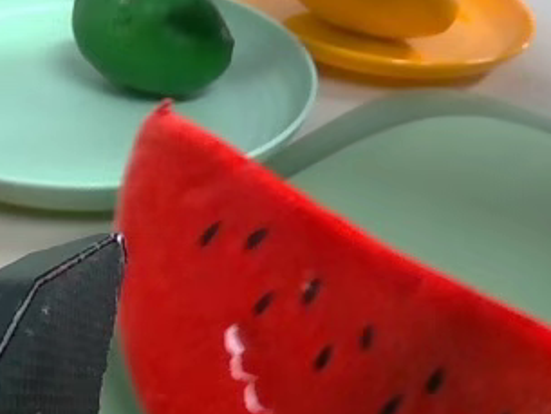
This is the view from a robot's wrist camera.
closest to cam between point (262, 82) and point (358, 35)? -> Point (262, 82).
In this image, which is closer: point (465, 391) or point (524, 31)? -> Point (465, 391).
How far away from the viewer does the yellow plate at (497, 31) sit? [cm] -> About 42.2 centimetres.
camera to point (270, 185) distance pls
[cm] -> About 15.2 centimetres.
Which of these is closer to the viewer: point (465, 322) or point (76, 55)? -> Point (465, 322).
Tell me how far it is between point (262, 82) and point (465, 391). [cm] -> About 23.1 centimetres.
